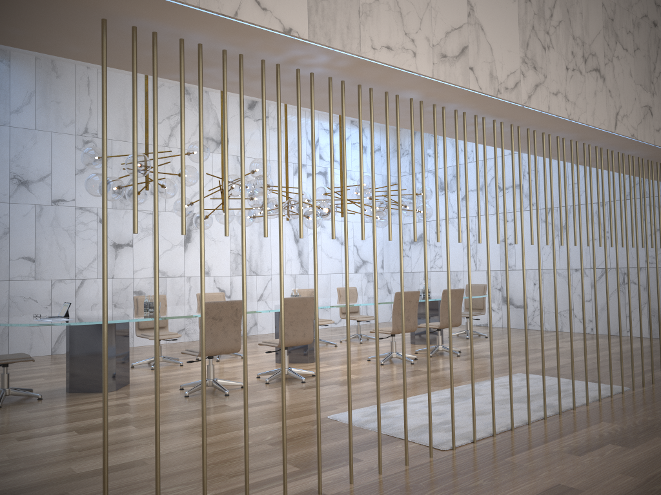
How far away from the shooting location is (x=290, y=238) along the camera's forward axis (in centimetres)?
1268

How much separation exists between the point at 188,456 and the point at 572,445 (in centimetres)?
273

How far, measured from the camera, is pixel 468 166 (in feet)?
43.4

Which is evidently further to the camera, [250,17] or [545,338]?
[545,338]

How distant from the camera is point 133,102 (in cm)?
269

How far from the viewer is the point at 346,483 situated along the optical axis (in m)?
3.44

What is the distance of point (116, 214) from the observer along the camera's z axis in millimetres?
10288

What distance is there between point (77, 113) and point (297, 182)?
4764mm

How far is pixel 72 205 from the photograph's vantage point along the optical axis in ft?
32.2

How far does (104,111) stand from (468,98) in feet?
8.40

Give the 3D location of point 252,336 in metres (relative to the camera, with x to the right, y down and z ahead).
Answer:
(-1.60, 1.83, 11.70)

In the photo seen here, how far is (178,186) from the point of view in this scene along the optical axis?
11072 millimetres

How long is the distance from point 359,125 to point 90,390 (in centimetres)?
457

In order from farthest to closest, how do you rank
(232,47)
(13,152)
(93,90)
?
(93,90) → (13,152) → (232,47)

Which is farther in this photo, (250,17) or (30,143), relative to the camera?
(30,143)

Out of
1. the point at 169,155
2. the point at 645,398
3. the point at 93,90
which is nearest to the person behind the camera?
the point at 645,398

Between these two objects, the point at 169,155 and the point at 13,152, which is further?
the point at 169,155

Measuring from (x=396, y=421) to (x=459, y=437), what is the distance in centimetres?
65

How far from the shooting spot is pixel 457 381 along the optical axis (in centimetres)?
654

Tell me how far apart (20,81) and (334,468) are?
8728mm

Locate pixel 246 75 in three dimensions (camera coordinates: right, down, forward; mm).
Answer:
(-519, -1068, 3553)

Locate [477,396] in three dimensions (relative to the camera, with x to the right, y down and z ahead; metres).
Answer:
(1.45, 1.46, 5.63)

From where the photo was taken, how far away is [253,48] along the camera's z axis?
3.13 metres
